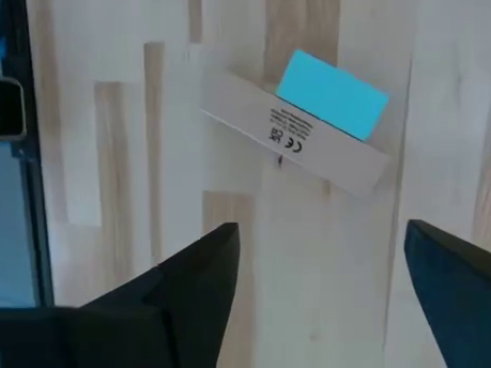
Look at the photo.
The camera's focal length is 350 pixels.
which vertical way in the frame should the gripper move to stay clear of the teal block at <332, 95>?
down

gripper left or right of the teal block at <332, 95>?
left

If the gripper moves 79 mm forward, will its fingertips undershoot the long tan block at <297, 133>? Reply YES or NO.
YES

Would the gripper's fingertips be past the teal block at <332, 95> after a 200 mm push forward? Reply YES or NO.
YES

